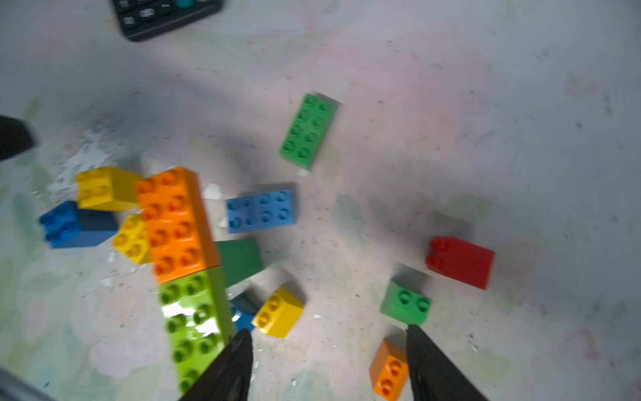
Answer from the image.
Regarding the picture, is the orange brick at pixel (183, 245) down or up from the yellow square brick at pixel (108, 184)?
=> down
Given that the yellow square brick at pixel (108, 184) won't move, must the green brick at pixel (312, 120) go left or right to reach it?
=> left
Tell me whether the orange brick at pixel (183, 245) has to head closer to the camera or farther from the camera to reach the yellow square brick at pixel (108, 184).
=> farther
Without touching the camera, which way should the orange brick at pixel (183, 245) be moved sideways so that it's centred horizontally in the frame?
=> right
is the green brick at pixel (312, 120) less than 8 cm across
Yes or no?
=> yes
